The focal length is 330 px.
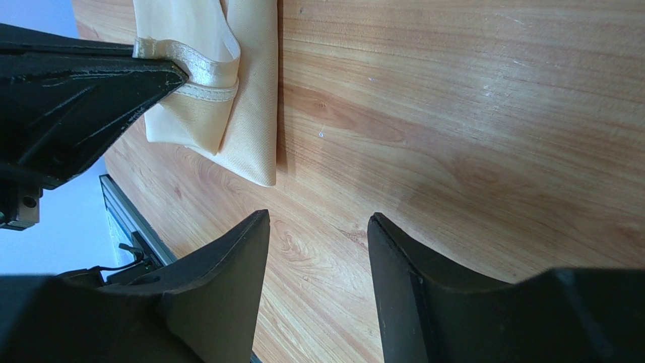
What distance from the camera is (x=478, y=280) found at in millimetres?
70

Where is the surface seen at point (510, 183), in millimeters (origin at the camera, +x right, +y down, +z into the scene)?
(70, 1, 117)

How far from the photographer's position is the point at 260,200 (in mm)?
244

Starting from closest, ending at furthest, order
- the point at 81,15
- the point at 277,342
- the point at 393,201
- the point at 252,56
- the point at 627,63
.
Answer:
1. the point at 627,63
2. the point at 393,201
3. the point at 252,56
4. the point at 277,342
5. the point at 81,15

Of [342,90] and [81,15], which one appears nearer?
[342,90]

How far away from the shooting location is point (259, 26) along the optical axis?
18.4cm

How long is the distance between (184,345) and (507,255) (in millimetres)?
116

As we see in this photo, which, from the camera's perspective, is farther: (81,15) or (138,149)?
(81,15)

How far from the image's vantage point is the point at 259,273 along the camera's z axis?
0.416 ft

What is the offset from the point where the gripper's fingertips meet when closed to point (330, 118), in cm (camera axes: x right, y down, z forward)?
(0.7, -5.0, 2.3)

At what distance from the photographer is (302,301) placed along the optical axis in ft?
0.780

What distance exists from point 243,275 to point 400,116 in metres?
0.093

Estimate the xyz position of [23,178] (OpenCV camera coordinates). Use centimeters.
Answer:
(-13.6, -0.1, 14.9)

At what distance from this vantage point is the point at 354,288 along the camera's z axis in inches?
7.61

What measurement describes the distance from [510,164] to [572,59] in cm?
3.7

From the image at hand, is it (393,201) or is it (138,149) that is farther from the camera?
(138,149)

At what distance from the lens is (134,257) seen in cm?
54.1

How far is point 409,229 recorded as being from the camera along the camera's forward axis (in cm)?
15.4

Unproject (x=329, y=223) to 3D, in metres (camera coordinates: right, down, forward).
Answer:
(0.007, 0.025, 0.194)

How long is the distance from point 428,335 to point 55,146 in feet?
0.594

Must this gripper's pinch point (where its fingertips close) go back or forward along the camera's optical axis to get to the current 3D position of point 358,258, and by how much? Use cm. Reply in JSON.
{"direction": "forward", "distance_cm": 3.5}

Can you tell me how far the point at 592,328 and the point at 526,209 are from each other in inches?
3.85

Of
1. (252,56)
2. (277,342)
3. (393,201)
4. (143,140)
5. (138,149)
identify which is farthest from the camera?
(138,149)

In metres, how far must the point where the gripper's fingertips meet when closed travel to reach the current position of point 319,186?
0.045

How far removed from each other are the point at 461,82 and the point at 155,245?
50.1 cm

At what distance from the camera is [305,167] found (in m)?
0.197

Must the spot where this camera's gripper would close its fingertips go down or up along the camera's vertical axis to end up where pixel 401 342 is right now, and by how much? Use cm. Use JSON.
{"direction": "down", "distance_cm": 2.6}
